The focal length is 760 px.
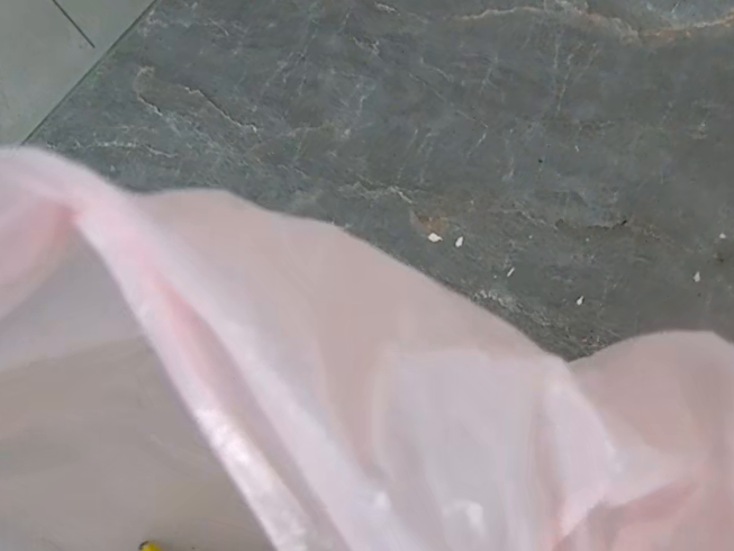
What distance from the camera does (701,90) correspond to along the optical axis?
388 mm

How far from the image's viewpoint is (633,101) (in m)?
0.401

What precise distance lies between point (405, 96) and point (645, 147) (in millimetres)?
144

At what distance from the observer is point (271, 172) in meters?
0.470

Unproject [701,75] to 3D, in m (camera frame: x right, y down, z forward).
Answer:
(0.179, -0.101, 0.393)

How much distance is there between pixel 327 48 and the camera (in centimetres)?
49.9

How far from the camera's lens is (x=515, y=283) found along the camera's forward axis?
0.378 metres

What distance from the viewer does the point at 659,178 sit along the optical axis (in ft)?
1.228

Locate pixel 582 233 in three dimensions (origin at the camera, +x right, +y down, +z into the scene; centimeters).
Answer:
(11.0, -2.0, 37.7)

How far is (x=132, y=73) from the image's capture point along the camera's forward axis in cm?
54.8

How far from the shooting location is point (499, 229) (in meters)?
0.396

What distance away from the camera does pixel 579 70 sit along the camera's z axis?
16.67 inches

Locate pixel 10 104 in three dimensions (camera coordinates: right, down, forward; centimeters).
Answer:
(-23.3, -10.4, 63.2)
